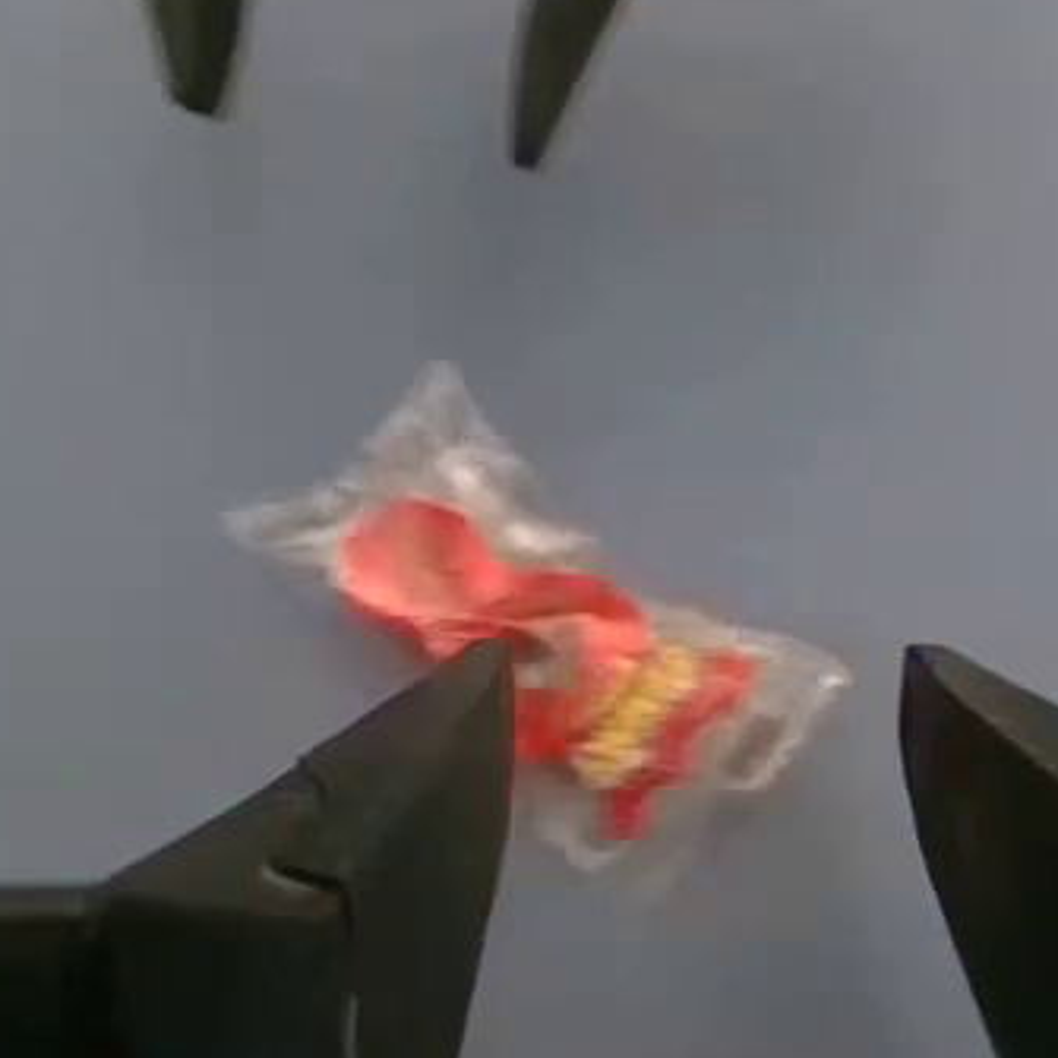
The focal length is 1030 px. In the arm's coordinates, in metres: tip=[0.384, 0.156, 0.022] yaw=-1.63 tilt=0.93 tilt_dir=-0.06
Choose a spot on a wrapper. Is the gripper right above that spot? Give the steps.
Wrapper: pixel (667, 699)
Where the gripper would land: (708, 751)
Offset right in the picture ≈ -0.005 m
Offset up in the picture ≈ 0.007 m
Picture right, in the arm's axes = (cos(yaw), sin(yaw)) = (cos(-1.63), sin(-1.63)) = (-0.059, -0.998)
Picture up, in the arm's axes = (-sin(yaw), cos(yaw)) = (0.998, -0.059)
Move = offset right · picture right + offset up · picture up = -0.005 · (-0.059, -0.998) + 0.007 · (0.998, -0.059) = (0.007, 0.005) m
Goal = tip + move = (0.384, 0.156) + (0.007, 0.005) = (0.391, 0.161) m
Distance to move = √(0.007² + 0.005²) = 0.009 m
Lined up (within 0.02 m)? 0.009 < 0.02, so yes
